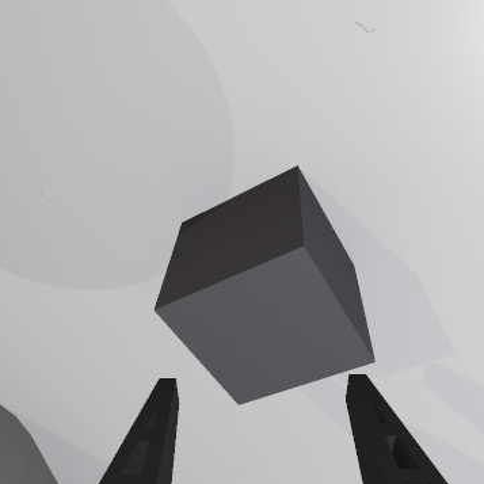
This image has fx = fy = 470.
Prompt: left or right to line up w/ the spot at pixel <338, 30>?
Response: Right.

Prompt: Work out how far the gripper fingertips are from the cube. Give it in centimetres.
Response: 3.1 cm.

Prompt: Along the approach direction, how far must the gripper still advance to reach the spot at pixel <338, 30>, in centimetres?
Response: 2.8 cm.

